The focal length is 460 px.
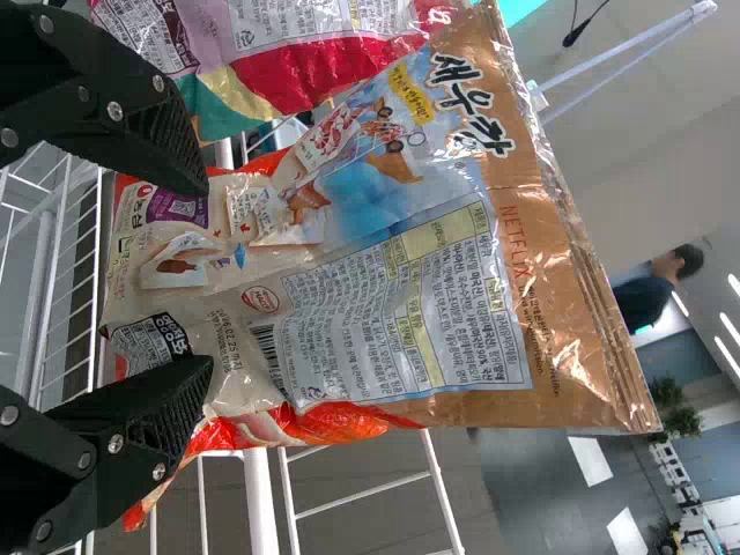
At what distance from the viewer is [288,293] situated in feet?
0.521

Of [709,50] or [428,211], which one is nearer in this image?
[428,211]

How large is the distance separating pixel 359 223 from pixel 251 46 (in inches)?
5.80

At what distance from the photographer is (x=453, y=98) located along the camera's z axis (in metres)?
0.148

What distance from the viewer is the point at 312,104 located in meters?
0.264

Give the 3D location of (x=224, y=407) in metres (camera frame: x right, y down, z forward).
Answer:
(-0.053, 0.047, 0.160)

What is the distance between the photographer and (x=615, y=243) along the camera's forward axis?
1.546 m

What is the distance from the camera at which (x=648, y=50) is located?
101.7 centimetres

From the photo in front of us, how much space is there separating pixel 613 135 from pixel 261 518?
4.262 feet

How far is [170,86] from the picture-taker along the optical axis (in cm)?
13.6

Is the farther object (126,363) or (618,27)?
(618,27)

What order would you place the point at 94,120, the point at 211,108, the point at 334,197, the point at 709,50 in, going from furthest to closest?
the point at 709,50, the point at 211,108, the point at 334,197, the point at 94,120

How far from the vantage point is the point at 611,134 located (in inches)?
47.55

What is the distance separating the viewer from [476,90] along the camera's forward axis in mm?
148

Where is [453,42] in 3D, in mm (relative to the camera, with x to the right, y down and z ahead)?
(27, -81, 156)

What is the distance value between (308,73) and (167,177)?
12.4cm

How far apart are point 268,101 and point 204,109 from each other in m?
0.037

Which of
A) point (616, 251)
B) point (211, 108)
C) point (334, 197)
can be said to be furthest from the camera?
point (616, 251)

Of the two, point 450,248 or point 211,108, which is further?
point 211,108

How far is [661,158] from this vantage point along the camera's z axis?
1.196 m

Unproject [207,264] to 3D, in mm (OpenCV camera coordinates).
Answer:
(-64, -4, 173)

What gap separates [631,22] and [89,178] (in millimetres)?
1428

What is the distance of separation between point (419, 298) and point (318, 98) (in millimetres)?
172
